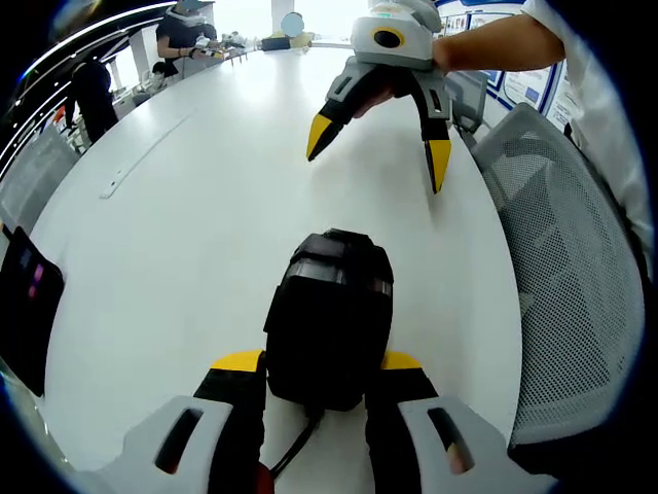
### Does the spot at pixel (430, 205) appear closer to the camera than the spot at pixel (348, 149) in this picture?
yep

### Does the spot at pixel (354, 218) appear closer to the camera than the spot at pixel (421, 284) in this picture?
nope

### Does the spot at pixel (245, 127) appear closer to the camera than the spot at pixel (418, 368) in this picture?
nope

